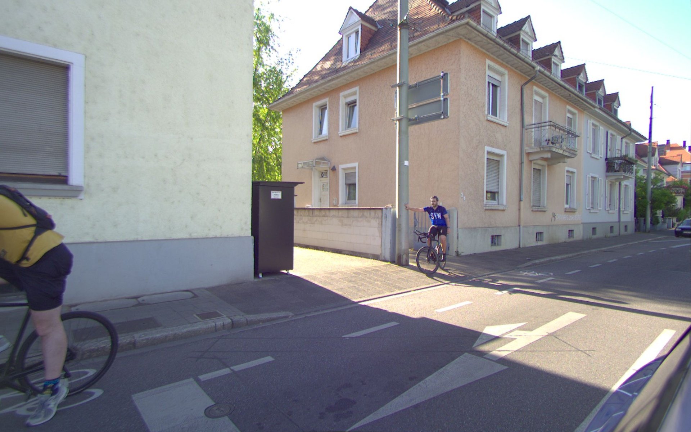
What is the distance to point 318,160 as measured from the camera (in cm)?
1808

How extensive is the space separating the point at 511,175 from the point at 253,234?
37.8 feet

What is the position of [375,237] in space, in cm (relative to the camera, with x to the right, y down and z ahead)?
(102, 70, 1033)

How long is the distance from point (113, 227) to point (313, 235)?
24.8 ft

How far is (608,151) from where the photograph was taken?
76.5 feet

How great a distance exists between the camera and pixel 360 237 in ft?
35.7

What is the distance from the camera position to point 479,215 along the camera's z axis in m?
12.9

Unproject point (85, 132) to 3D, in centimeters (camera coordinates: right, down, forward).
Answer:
(-389, -116, 544)

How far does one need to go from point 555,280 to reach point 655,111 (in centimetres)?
3302

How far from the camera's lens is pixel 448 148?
490 inches

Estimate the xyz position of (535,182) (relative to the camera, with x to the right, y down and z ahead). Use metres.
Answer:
(8.84, -1.28, 16.25)

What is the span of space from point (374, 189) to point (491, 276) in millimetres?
7270

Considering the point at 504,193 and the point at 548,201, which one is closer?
the point at 504,193

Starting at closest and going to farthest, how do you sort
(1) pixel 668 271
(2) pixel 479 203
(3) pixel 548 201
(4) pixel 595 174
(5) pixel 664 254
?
1. (1) pixel 668 271
2. (2) pixel 479 203
3. (5) pixel 664 254
4. (3) pixel 548 201
5. (4) pixel 595 174

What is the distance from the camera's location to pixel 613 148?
972 inches

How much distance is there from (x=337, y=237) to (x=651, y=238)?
21915mm

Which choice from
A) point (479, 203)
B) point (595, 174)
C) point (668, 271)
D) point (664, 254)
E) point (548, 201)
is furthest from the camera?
point (595, 174)

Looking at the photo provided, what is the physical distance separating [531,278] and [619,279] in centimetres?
204

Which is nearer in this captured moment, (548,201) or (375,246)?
(375,246)

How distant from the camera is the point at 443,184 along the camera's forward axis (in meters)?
12.6

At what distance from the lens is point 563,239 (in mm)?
18163

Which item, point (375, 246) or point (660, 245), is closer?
point (375, 246)

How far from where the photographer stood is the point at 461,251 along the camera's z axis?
1207cm
